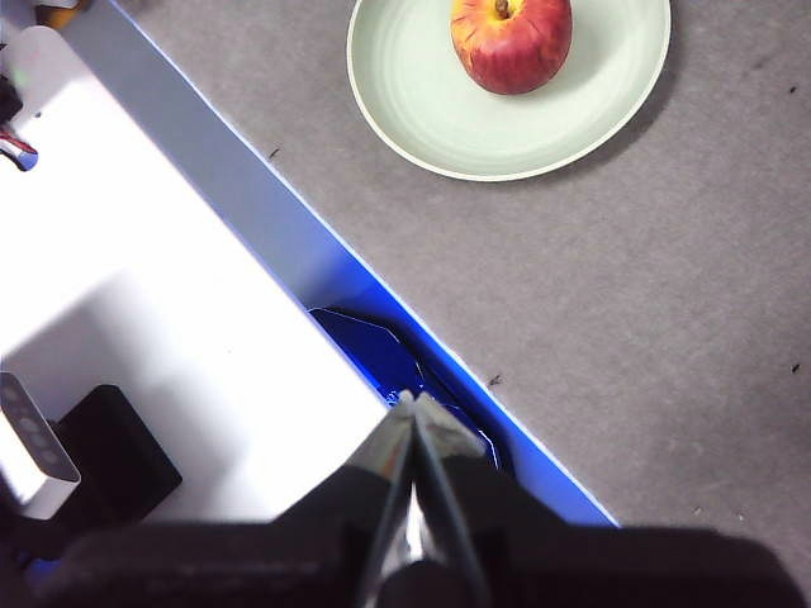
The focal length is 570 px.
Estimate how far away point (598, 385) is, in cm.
33.1
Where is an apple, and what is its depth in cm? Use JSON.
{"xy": [511, 43], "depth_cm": 32.0}
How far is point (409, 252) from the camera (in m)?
0.368
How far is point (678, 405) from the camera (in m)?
0.321
